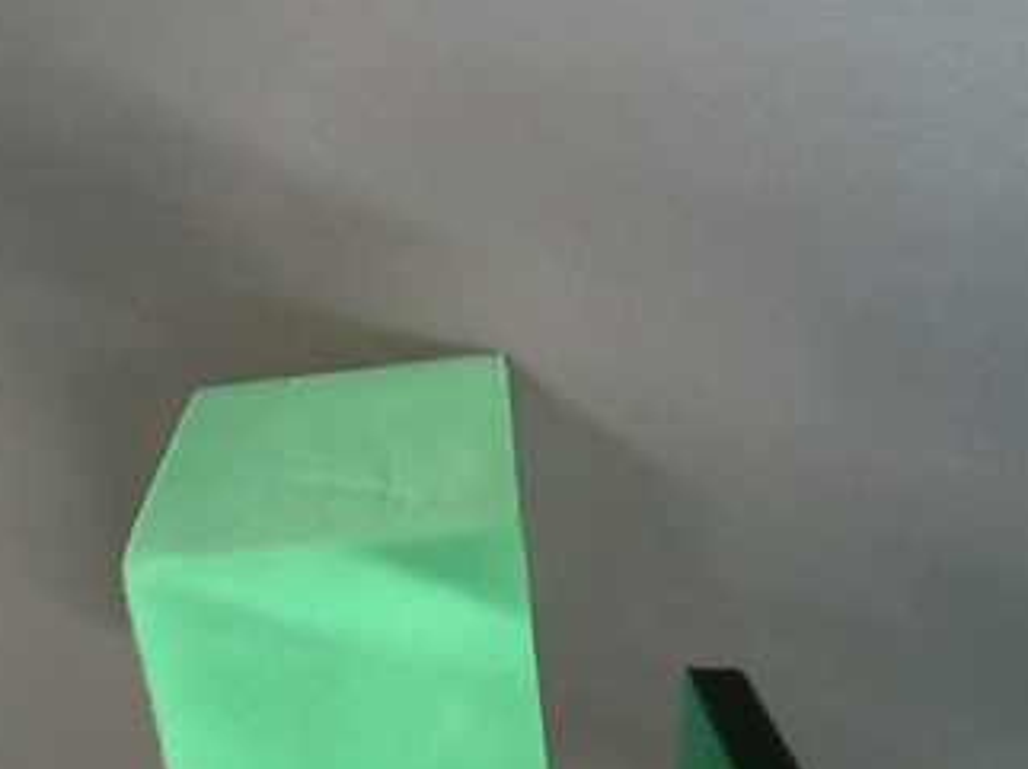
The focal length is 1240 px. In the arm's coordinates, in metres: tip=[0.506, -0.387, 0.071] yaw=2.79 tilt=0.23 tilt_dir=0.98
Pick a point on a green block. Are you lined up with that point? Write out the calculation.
Green block: at (327, 563)
Going straight down, the gripper lands at: (327, 675)
Gap right in the picture: about 0.001 m
Gap up in the picture: about 0.017 m
Picture right, in the arm's axes = (cos(yaw), sin(yaw)) = (cos(2.79), sin(2.79)) = (-0.939, 0.344)
Picture up, in the arm's axes = (-sin(yaw), cos(yaw)) = (-0.344, -0.939)
Move = gap right * picture right + gap up * picture up = 0.001 * (-0.939, 0.344) + 0.017 * (-0.344, -0.939) = (-0.007, -0.016) m
New position = tip + move = (0.506, -0.387) + (-0.007, -0.016) = (0.499, -0.403) m
Distance to move = sqrt((-0.007)^2 + (-0.016)^2) = 0.017 m
Lined up (within 0.02 m)? 0.017 < 0.02, so yes
